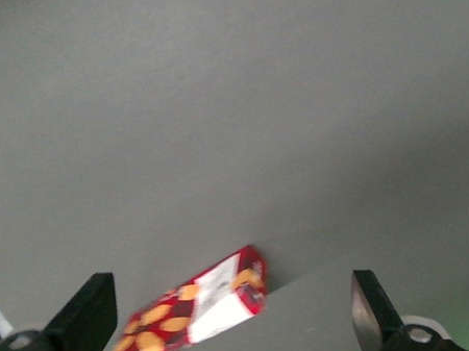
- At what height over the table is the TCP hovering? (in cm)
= 37.6
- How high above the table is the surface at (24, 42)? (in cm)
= 0.0
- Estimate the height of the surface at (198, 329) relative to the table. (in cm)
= 10.9
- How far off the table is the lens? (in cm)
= 52.5
